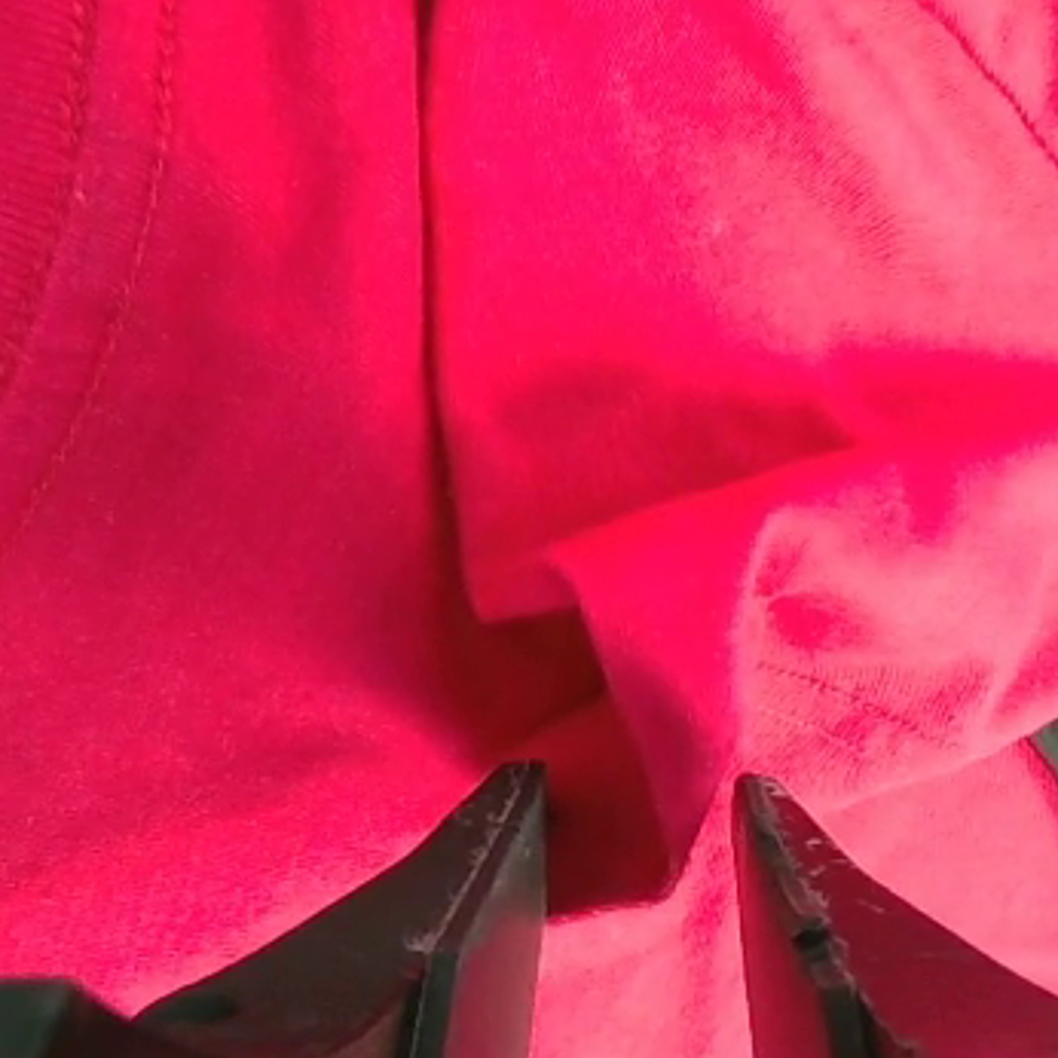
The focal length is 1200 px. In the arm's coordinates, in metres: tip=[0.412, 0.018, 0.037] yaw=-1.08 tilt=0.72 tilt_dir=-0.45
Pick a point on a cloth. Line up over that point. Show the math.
Cloth: pixel (646, 347)
Where the gripper would land: (640, 801)
Error right in the picture ≈ 0.013 m
Error up in the picture ≈ 0.051 m
Picture right, in the arm's axes = (cos(yaw), sin(yaw)) = (cos(-1.08), sin(-1.08)) = (0.471, -0.882)
Picture up, in the arm's axes = (-sin(yaw), cos(yaw)) = (0.882, 0.471)
Move = error right × picture right + error up × picture up = 0.013 × (0.471, -0.882) + 0.051 × (0.882, 0.471) = (0.051, 0.013) m
Target = tip + move = (0.412, 0.018) + (0.051, 0.013) = (0.463, 0.031) m
Distance to move = √(0.051² + 0.013²) = 0.053 m
Lined up before moving (within 0.02 m)? 0.053 ≥ 0.02, so no
